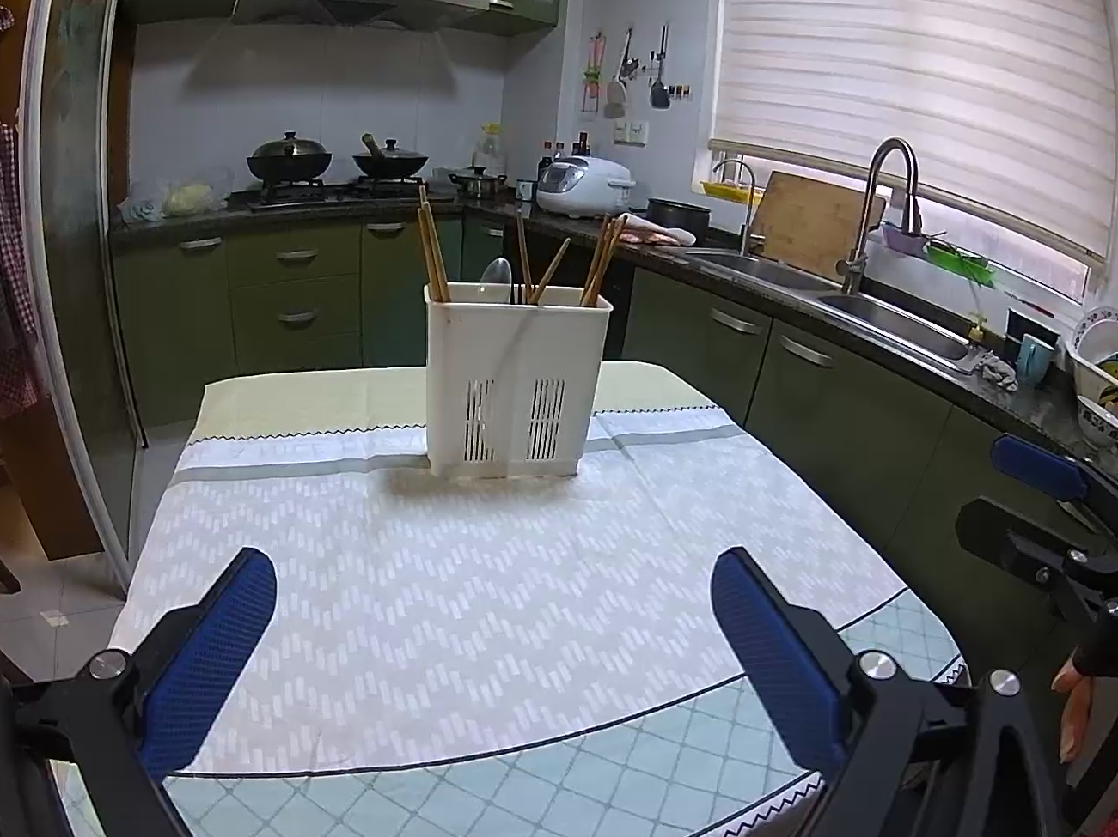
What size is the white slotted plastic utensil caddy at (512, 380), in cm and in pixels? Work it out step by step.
True size ≈ 13.8 cm
Edges: (426, 380), (596, 380)
Apparent size = 596 - 426 = 170 px
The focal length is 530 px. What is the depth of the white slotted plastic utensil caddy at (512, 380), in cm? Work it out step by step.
Distance = focal length × true size / apparent size = 530 × 13.8 / 170 = 43.0 cm
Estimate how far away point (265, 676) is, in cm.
26.1
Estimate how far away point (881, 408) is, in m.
0.75
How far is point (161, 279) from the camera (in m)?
1.45
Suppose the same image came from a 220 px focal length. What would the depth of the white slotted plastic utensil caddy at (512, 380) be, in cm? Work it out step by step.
Distance = focal length × true size / apparent size = 220 × 13.8 / 170 = 17.9 cm
